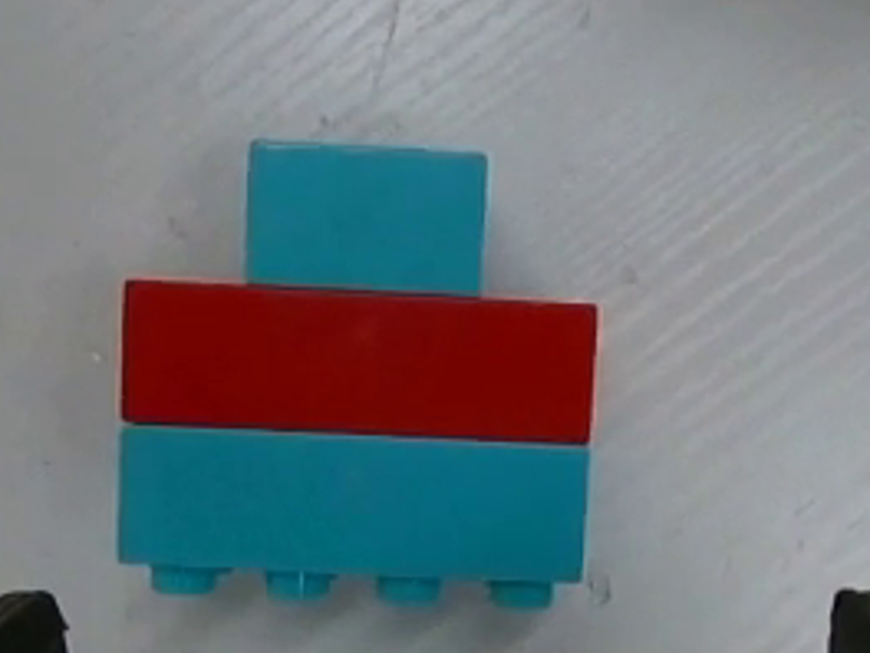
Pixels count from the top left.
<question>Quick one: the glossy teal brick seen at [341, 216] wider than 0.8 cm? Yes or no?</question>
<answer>Yes.</answer>
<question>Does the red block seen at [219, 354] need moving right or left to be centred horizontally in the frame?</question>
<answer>Right.</answer>
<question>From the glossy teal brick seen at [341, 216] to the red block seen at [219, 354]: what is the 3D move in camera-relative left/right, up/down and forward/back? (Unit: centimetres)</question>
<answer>1.6 cm to the left, then 1.8 cm down, then 0.1 cm forward.</answer>
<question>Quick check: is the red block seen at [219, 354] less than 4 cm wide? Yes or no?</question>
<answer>Yes.</answer>
